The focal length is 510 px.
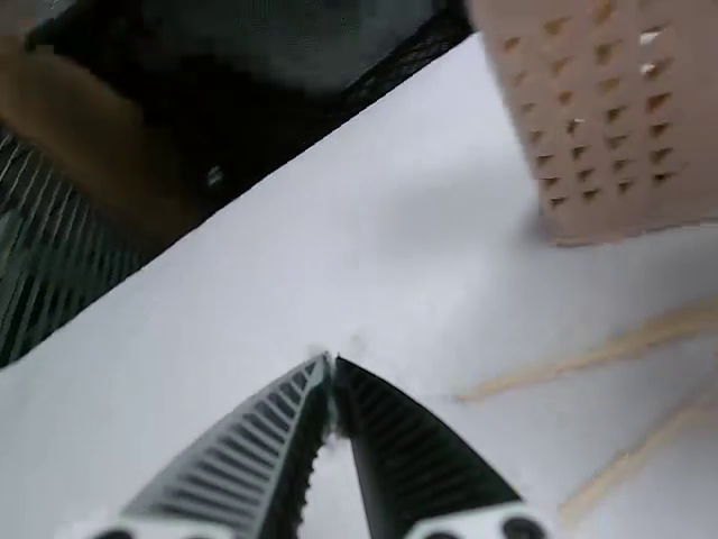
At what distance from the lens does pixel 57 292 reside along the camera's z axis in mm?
858

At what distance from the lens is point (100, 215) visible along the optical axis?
1.07 meters

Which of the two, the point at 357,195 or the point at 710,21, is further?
the point at 357,195

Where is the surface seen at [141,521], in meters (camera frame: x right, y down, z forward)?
(-0.032, 0.037, 0.075)

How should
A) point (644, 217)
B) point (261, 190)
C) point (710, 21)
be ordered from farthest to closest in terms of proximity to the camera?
1. point (261, 190)
2. point (644, 217)
3. point (710, 21)

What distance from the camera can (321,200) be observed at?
42.4 cm

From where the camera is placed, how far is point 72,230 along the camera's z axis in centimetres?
96.6

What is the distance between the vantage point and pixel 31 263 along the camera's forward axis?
0.85 metres

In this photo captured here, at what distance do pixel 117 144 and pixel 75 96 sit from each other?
11.9cm

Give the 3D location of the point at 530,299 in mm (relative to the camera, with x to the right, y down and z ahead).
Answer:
(90, 15, 268)

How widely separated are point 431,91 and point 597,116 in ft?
0.77

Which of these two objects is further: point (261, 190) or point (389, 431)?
point (261, 190)

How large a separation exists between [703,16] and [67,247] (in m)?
1.00

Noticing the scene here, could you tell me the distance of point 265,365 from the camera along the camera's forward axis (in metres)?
0.35

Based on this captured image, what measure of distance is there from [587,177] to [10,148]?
3.324ft

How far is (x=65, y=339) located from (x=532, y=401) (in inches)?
19.12

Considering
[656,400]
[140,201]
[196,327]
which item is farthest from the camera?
[140,201]

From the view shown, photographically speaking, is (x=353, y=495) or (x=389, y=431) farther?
(x=353, y=495)

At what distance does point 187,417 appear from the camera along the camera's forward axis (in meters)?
0.36

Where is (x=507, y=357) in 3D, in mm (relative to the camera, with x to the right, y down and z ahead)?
(75, 44, 256)

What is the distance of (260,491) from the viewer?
0.09m

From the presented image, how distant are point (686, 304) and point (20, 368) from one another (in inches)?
24.12

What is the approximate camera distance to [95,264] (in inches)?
38.16
